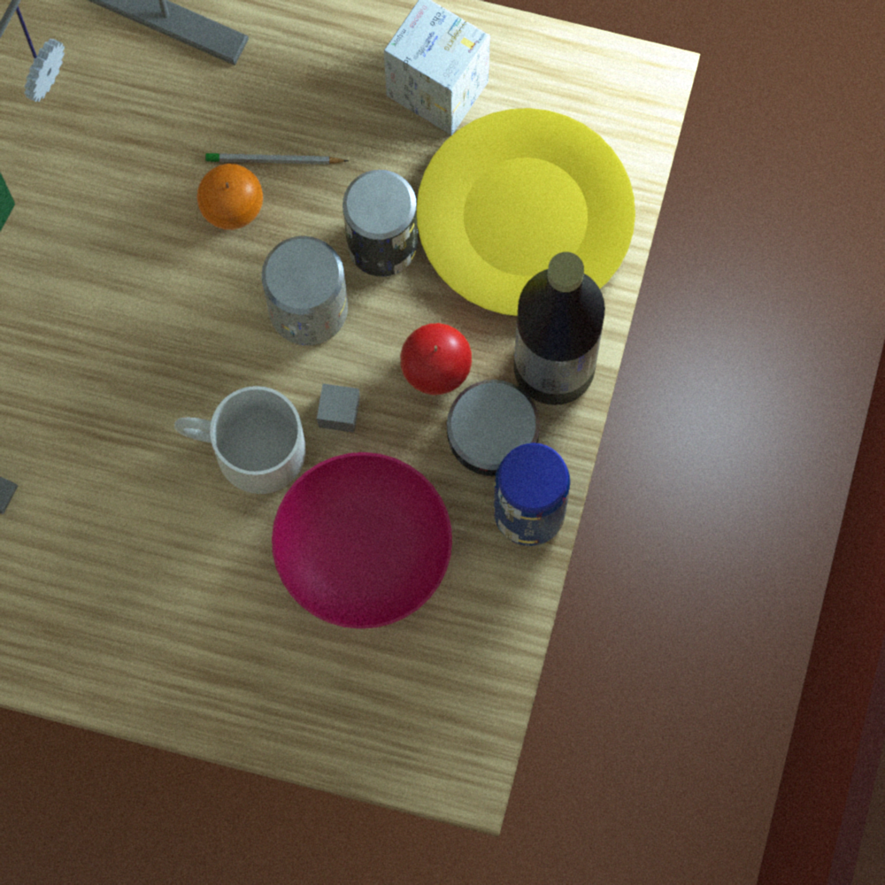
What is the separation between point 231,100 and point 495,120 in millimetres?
252

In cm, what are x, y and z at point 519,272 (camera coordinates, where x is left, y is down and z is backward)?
(-7.2, -15.9, -275.8)

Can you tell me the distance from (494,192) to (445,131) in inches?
3.03

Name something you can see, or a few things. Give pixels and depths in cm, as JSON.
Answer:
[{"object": "jar", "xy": [531, 494], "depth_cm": 256.4}]

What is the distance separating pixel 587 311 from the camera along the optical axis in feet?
8.287

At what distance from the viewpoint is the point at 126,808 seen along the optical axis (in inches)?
130.65

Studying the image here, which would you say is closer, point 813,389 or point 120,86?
point 120,86

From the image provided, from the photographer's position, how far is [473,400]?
2.696 metres

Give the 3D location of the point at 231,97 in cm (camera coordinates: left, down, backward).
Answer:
(20.1, -32.8, -280.6)

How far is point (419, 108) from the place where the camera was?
2.779 meters

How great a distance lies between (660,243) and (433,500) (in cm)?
89.0

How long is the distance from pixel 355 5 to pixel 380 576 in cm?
55.9

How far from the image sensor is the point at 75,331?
2.751m

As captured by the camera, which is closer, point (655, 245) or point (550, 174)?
point (550, 174)

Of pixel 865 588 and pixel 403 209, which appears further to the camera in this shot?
pixel 865 588

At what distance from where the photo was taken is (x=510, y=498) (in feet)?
8.409

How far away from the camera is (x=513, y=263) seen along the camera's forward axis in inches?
108.67

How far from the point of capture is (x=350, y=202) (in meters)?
2.651
